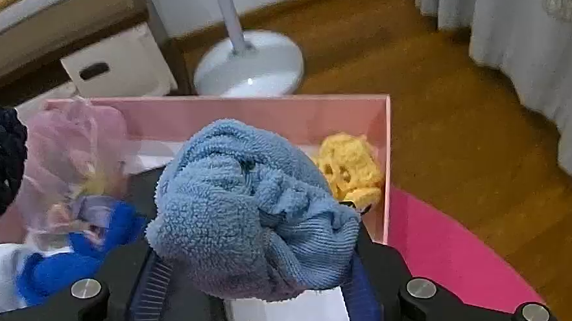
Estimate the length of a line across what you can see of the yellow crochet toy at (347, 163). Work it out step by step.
Real span ≈ 4.5 cm
Edge pixels: (332, 134), (371, 206)
Span in the image = √((371 - 332)² + (206 - 134)²) = 82 px
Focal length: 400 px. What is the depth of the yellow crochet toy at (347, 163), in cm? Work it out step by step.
Depth = focal length × real span / span in the image = 400 × 4.5 / 82 = 22.0 cm
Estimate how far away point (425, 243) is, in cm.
21.5
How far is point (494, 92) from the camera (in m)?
1.099
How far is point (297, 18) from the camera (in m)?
1.574
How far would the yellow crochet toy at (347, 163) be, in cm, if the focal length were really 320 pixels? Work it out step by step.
Depth = focal length × real span / span in the image = 320 × 4.5 / 82 = 17.6 cm
